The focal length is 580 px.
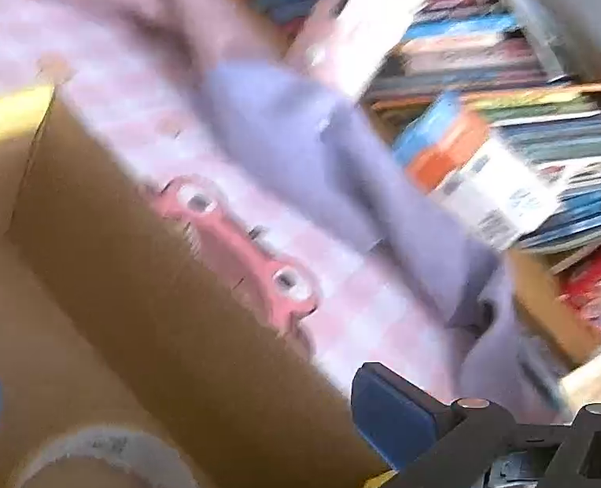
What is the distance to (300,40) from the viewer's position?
53.7 cm

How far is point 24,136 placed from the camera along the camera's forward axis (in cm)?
25.7

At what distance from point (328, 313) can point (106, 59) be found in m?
0.295

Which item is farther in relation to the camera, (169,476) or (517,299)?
(517,299)

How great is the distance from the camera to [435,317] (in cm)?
49.0

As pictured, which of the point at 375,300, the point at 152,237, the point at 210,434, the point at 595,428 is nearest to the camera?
the point at 595,428

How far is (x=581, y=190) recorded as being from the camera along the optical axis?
1.715ft

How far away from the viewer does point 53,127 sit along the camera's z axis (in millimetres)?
258

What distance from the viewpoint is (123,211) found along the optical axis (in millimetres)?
251

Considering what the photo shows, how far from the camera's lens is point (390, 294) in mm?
478

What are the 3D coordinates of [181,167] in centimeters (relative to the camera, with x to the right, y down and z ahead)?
(-9.1, -5.9, 44.3)

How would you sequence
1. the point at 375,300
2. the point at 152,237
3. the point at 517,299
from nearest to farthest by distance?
the point at 152,237 → the point at 375,300 → the point at 517,299

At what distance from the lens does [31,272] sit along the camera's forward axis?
31.3cm

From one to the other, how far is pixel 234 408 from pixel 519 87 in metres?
0.419

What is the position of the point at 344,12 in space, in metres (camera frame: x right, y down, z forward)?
(0.045, -0.200, 0.487)

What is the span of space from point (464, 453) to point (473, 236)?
0.434 metres

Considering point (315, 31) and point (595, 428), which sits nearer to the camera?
point (595, 428)

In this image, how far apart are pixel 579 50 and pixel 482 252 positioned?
0.250m

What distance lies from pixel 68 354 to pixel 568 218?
464mm

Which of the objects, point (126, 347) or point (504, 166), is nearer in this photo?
point (126, 347)

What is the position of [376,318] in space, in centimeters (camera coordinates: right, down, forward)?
(5.9, 5.7, 45.0)

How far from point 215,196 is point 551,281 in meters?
0.355

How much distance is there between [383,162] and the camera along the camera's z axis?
0.479 metres
